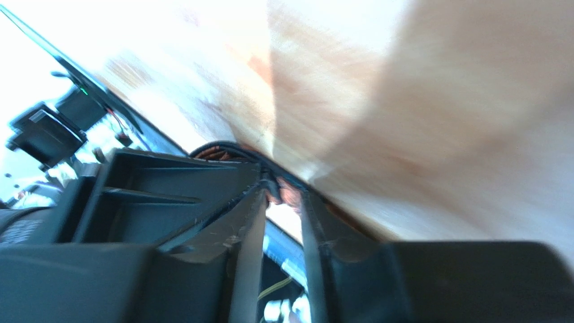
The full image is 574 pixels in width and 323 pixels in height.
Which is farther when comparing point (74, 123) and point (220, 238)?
point (74, 123)

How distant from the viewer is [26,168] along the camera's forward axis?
0.42 metres

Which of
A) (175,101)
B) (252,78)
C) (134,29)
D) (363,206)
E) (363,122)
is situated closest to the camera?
(363,122)

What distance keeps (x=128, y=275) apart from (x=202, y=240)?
0.159 ft

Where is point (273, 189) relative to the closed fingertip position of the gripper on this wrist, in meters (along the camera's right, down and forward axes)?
(-0.005, 0.001, 0.027)

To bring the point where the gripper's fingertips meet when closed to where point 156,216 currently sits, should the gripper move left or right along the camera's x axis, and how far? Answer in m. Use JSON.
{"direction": "left", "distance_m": 0.066}

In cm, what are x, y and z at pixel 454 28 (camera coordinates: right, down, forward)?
(2.7, -2.1, 4.5)

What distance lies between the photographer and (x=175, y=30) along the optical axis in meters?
0.12

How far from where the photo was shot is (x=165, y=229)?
0.15m

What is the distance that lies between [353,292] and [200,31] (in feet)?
0.31

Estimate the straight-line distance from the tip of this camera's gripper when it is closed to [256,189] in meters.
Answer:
0.02

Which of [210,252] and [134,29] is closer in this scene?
[210,252]

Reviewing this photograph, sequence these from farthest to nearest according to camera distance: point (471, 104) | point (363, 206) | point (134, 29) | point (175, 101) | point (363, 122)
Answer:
1. point (175, 101)
2. point (134, 29)
3. point (363, 206)
4. point (363, 122)
5. point (471, 104)

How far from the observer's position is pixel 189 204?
0.15 meters

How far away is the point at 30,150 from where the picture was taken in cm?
42.1

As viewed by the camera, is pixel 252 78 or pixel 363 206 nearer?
pixel 252 78

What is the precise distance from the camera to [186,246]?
0.248 ft

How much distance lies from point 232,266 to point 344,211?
0.293 feet

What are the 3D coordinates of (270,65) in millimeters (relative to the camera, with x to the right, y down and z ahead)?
(-4, -29, 89)

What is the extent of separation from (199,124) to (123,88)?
16.8 cm

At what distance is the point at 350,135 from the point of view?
8.9 centimetres

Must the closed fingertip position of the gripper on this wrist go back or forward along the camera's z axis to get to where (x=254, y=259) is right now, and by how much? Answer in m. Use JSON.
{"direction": "back", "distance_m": 0.040}

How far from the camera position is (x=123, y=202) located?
0.513 feet

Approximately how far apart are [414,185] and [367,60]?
44 mm

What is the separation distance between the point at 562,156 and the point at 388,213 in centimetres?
6.8

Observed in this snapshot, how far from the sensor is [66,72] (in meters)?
0.56

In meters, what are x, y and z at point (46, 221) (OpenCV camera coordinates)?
(-0.122, 0.031, 0.147)
